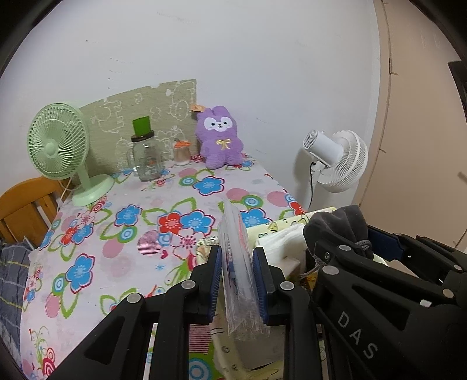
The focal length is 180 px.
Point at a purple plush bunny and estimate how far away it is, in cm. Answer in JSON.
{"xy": [216, 128], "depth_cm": 51.9}
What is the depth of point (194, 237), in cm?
32.3
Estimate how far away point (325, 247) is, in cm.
9.3
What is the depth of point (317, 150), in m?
0.621
